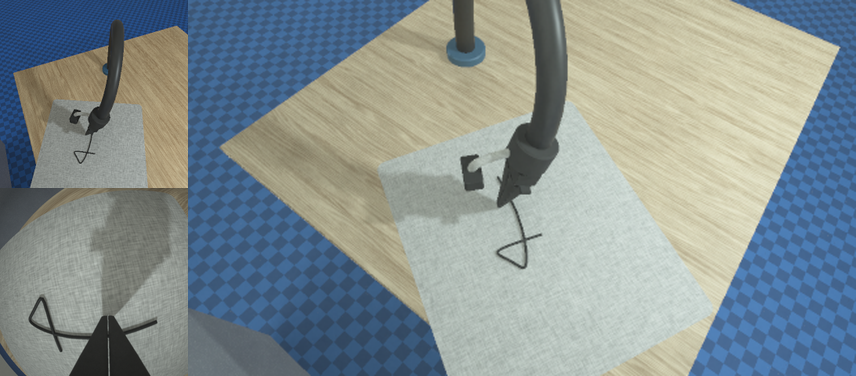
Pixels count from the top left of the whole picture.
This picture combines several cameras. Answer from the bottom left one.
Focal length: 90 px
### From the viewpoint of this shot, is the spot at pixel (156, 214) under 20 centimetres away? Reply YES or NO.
YES

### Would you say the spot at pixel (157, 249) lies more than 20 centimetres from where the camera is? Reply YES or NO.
NO

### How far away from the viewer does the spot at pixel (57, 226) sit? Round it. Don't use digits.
twelve centimetres

